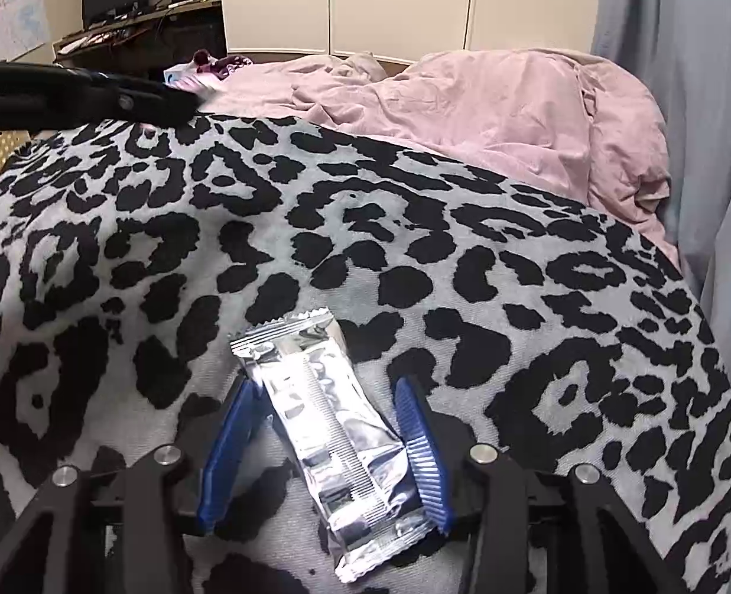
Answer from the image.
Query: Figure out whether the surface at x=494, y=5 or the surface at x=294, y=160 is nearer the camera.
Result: The surface at x=294, y=160 is in front.
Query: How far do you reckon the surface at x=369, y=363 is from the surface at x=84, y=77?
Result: approx 14.4 cm
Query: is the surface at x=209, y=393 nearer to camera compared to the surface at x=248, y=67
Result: Yes.
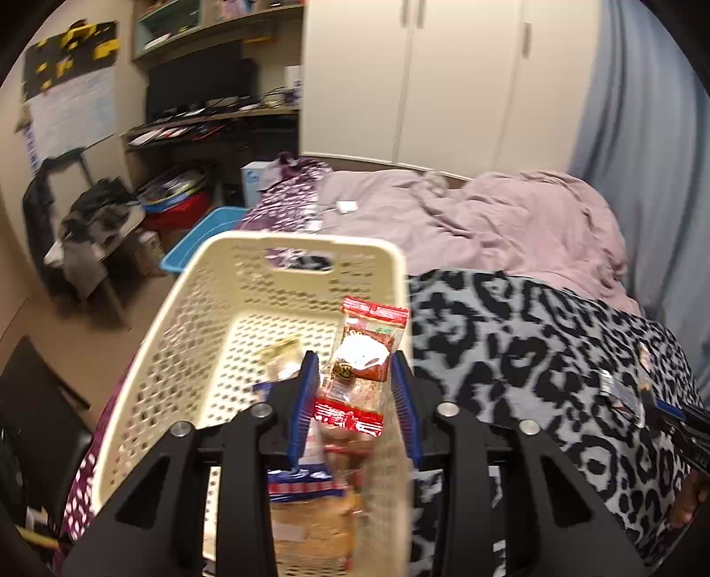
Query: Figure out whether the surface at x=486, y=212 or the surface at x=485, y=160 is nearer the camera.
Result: The surface at x=486, y=212 is in front.
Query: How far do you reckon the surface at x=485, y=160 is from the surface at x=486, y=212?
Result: approx 46.5 cm
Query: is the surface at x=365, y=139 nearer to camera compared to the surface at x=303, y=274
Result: No.
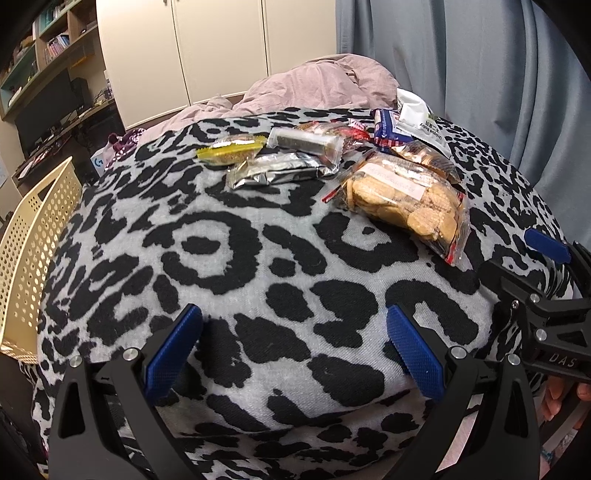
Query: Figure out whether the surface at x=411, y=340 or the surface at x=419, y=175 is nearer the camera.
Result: The surface at x=411, y=340 is in front.
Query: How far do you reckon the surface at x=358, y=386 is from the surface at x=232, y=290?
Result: approx 8.9 cm
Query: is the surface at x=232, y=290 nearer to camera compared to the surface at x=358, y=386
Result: No.
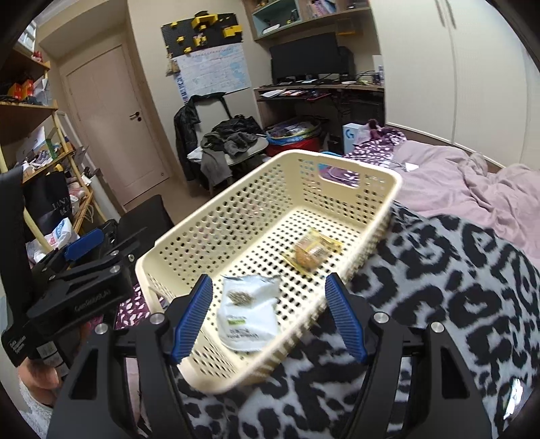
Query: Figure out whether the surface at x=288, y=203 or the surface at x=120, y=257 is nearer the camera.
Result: The surface at x=120, y=257 is in front.
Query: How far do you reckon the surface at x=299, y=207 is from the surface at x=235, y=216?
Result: approx 13.1 cm
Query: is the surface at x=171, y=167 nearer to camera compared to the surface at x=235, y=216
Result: No.
